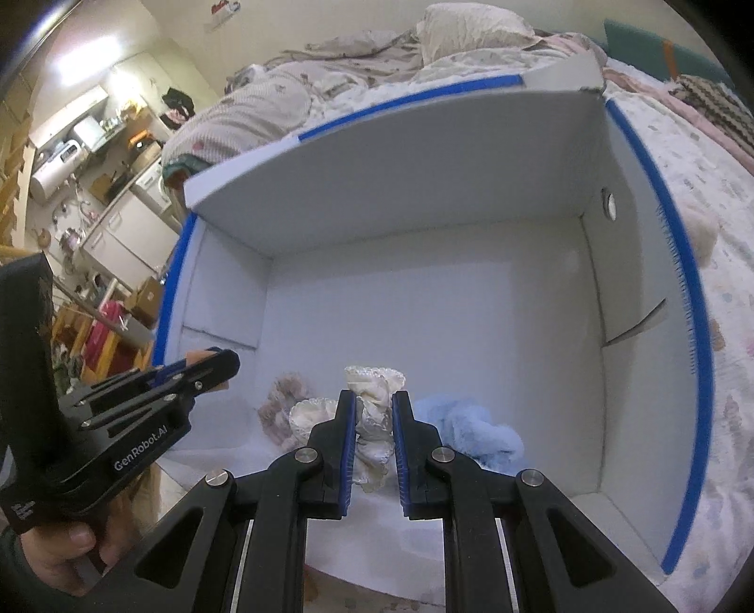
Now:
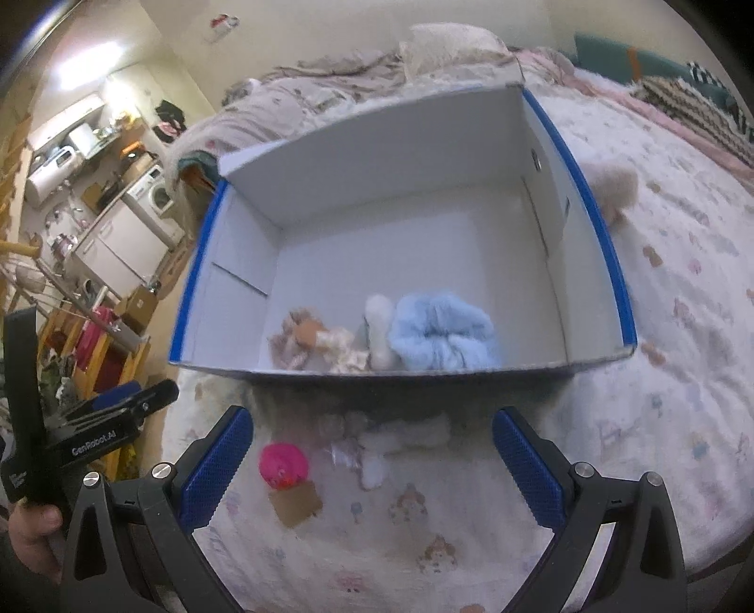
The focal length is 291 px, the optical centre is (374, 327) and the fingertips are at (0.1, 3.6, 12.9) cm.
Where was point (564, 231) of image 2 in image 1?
[640, 332]
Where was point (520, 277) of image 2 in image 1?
[567, 368]
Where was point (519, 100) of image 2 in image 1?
[600, 115]
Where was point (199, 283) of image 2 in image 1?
[168, 348]
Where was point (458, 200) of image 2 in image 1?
[497, 242]
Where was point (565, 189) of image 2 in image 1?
[660, 275]
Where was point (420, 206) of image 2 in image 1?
[444, 246]
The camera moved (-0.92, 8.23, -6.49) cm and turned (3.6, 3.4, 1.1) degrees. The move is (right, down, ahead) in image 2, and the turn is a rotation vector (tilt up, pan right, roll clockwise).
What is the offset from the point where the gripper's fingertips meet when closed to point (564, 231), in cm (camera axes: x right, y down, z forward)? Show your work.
In image 1: (640, 332)
Lens distortion: too large to triangulate
Estimated depth ≈ 17.8 cm
Right of the camera ≈ 14.4 cm
Down from the camera ≈ -7.2 cm
From the fingertips = (right, down, depth) - fingertips = (14.4, -7.2, 17.8) - (0.1, 3.6, 12.9) = (14.3, -10.8, 4.9) cm
Is that point where the fingertips would close? no
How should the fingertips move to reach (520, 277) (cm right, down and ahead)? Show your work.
In image 1: (567, 368)
Lens distortion: too large to triangulate
Estimated depth ≈ 23.8 cm
Right of the camera ≈ 13.3 cm
Down from the camera ≈ -4.5 cm
From the fingertips = (right, down, depth) - fingertips = (13.3, -4.5, 23.8) - (0.1, 3.6, 12.9) = (13.2, -8.1, 10.9) cm
Is that point where the fingertips would close? no
